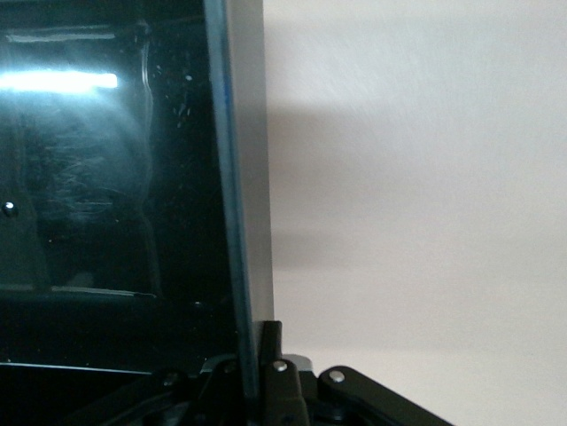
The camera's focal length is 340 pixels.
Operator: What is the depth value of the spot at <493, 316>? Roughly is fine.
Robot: 29 centimeters
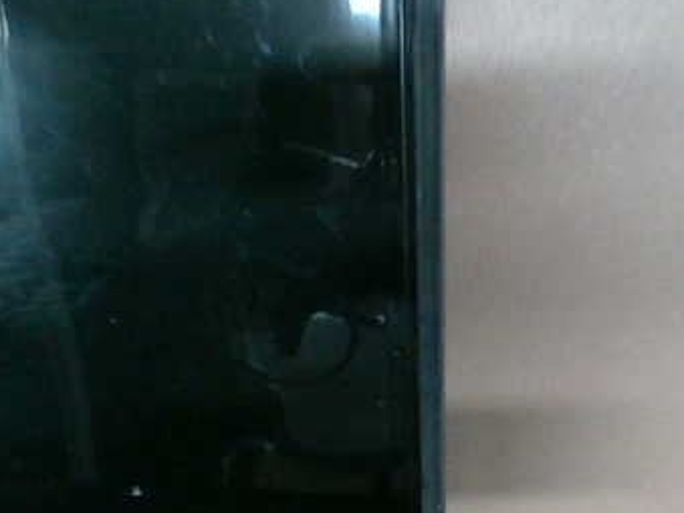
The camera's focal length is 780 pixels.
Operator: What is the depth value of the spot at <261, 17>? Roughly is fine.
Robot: 20 centimeters
